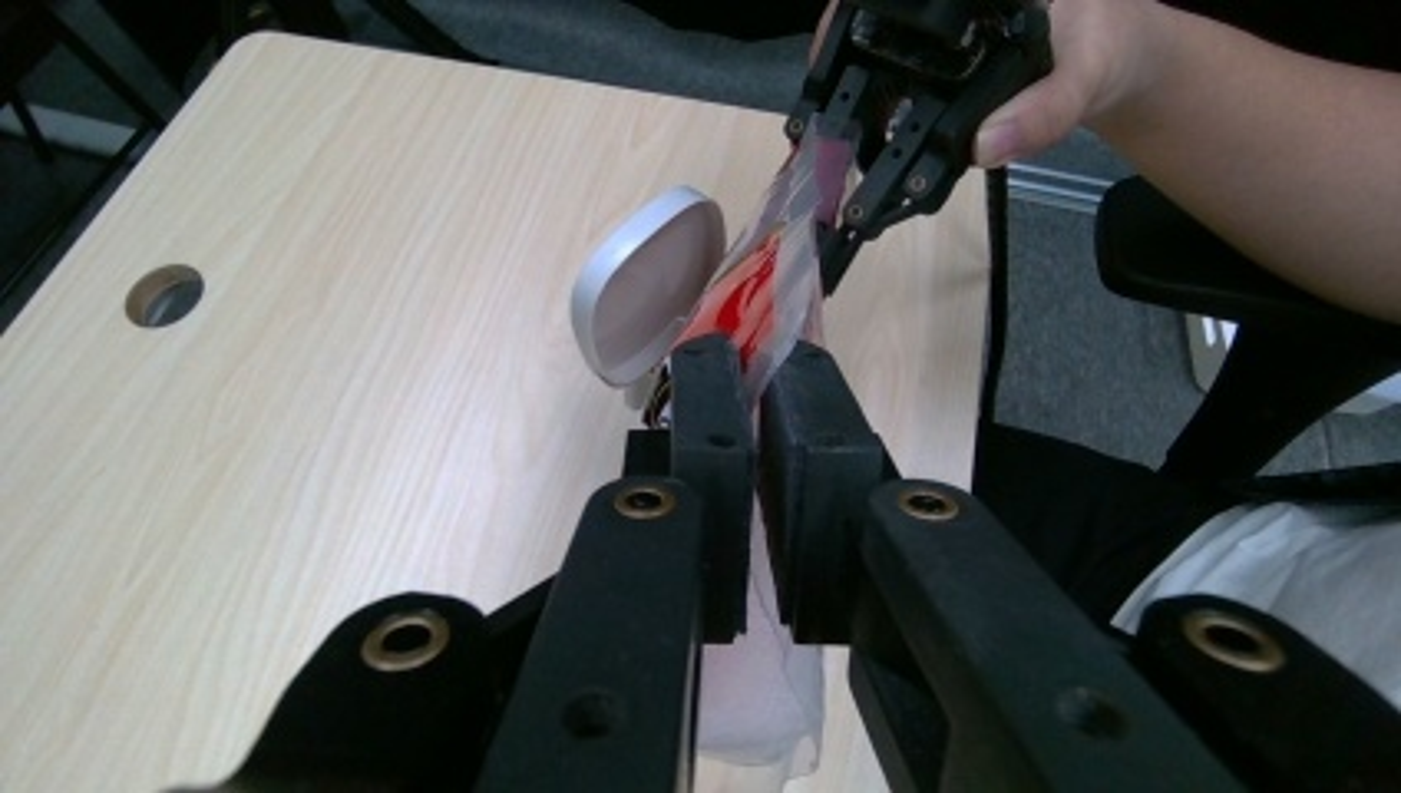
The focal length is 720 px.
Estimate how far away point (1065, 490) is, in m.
0.47
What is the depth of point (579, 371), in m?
0.43
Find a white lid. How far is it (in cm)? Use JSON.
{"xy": [639, 285], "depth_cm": 26.8}
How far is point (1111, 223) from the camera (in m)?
0.41
